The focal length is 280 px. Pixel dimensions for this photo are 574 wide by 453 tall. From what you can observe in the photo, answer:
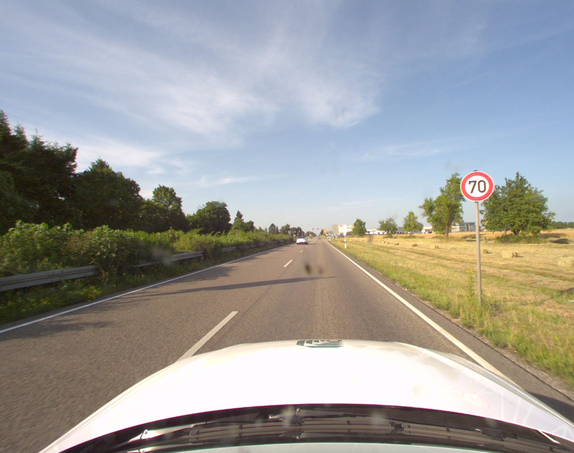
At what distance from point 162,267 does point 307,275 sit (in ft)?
19.5

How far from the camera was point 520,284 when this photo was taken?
9016 millimetres

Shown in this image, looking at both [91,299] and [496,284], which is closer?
[91,299]

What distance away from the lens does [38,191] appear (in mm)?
28977

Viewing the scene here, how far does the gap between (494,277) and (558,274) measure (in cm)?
237

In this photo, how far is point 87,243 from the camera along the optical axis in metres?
9.09

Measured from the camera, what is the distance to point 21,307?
20.0ft

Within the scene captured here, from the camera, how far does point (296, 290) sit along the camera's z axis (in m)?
7.67

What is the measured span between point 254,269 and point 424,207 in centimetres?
3648

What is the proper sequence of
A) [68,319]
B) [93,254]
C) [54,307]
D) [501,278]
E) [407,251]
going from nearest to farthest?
1. [68,319]
2. [54,307]
3. [93,254]
4. [501,278]
5. [407,251]

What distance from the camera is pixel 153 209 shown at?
45.4m

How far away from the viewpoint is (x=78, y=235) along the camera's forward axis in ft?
31.4

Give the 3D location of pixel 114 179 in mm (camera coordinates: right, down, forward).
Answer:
(-20866, -5683, 36906)

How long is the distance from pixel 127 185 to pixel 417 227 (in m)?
60.9

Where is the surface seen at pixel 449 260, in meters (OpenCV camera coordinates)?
(11.24, 2.30, 18.03)

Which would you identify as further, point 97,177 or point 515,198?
point 97,177

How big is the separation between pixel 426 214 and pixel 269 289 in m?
40.1

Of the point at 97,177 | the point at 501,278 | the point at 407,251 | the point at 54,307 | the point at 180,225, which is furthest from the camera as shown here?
the point at 180,225

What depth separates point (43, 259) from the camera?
822cm

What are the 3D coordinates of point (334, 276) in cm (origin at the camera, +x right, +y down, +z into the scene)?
(179, 182, 1000)

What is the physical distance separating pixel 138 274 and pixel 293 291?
6.32m

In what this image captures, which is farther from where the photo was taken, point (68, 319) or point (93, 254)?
point (93, 254)

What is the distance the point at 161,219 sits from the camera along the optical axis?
1892 inches
